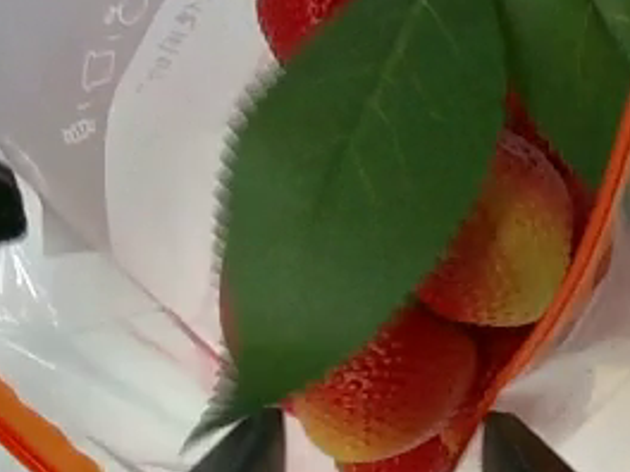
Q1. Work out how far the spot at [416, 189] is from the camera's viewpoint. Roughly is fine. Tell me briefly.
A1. The estimated depth of the spot at [416, 189] from the camera is 7 in.

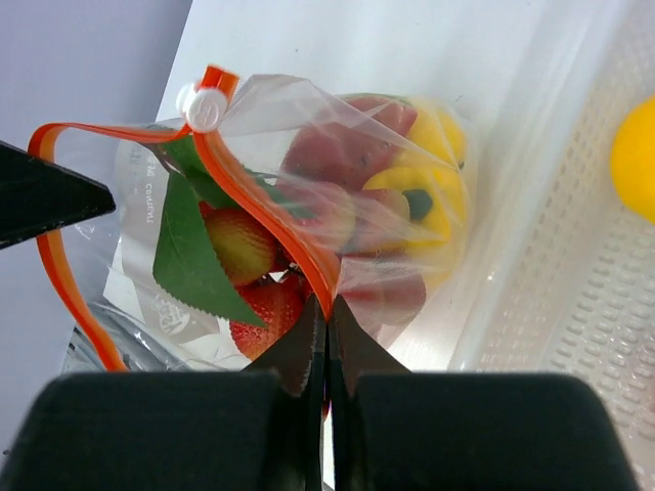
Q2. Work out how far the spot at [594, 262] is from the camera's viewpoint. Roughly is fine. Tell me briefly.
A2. The estimated depth of the spot at [594, 262] from the camera is 12 in.

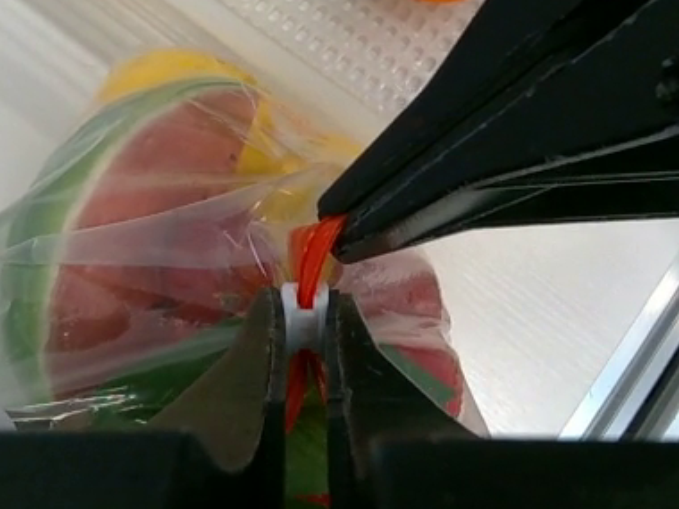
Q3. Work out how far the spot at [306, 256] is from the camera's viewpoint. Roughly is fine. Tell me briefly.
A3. The estimated depth of the spot at [306, 256] from the camera is 6 in.

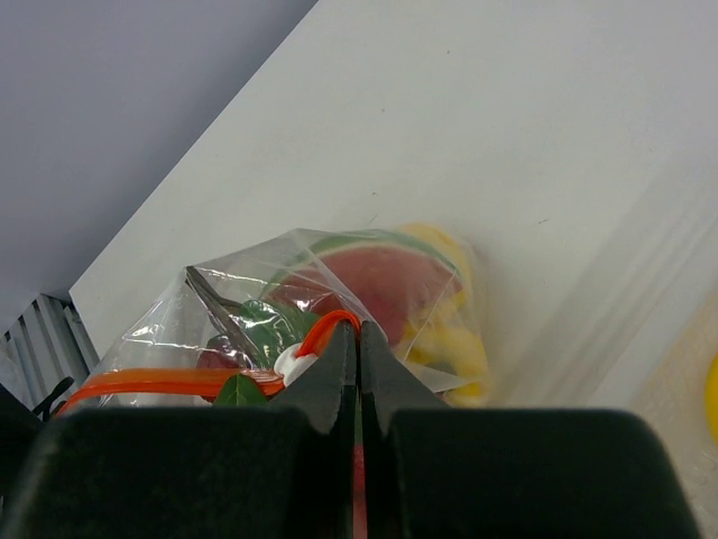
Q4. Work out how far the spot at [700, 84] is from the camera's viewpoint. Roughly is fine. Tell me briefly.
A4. The estimated depth of the spot at [700, 84] from the camera is 13 in.

